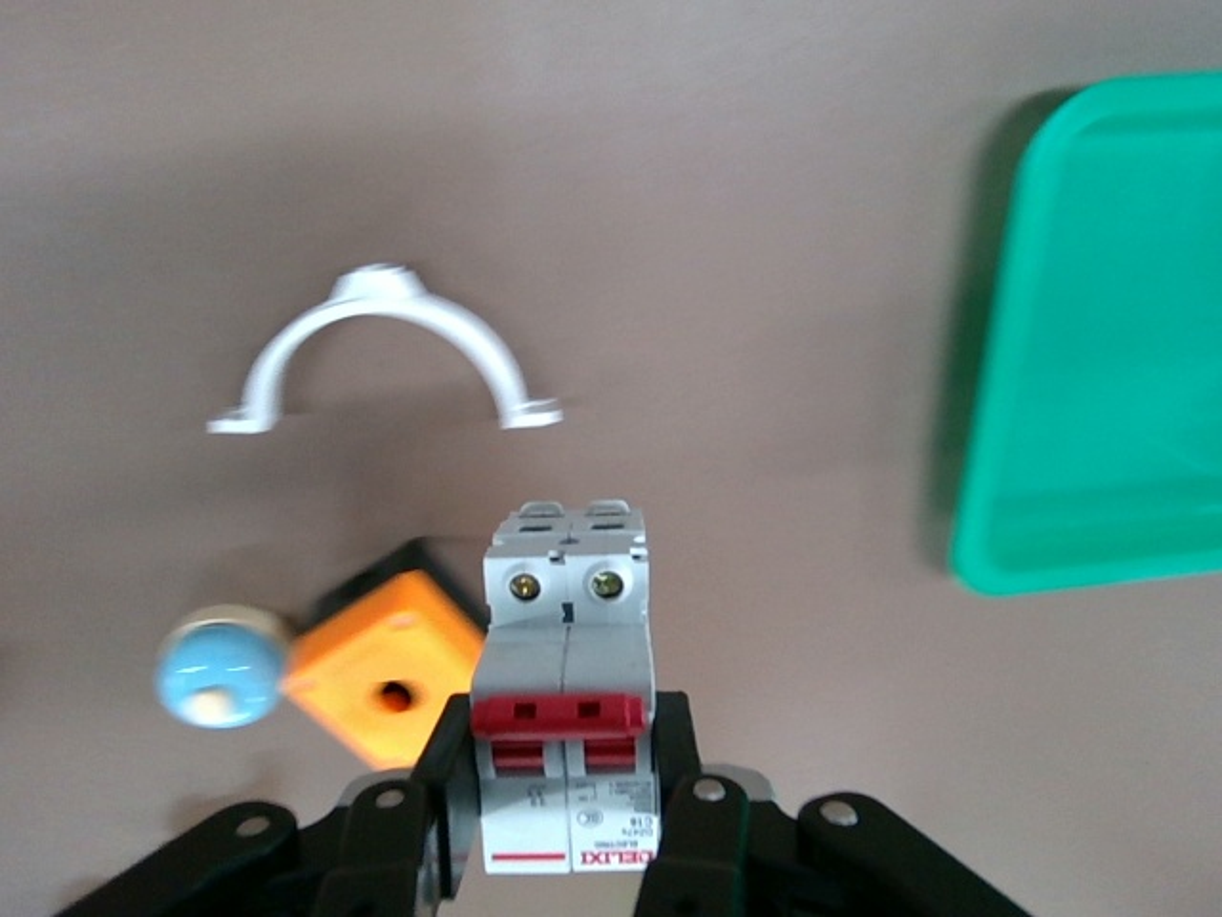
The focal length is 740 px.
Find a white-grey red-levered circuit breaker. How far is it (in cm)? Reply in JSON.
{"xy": [562, 688], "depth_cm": 14.0}
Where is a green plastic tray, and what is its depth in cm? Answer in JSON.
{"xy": [1093, 478], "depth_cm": 42.7}
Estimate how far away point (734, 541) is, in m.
0.415
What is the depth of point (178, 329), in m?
0.326
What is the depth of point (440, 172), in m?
0.312
